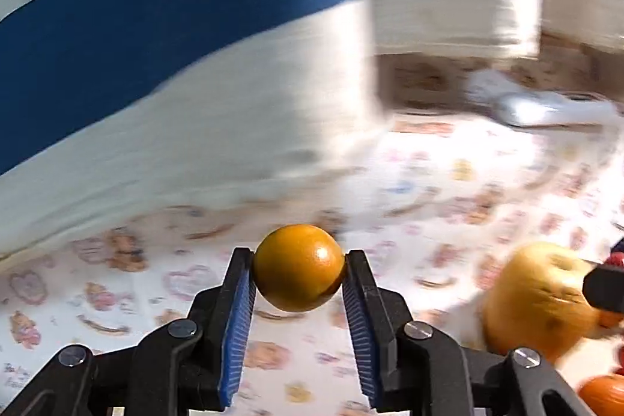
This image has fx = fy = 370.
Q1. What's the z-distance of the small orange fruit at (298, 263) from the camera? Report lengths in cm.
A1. roughly 10.6 cm

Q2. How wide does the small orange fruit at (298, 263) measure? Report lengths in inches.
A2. roughly 1.1 in

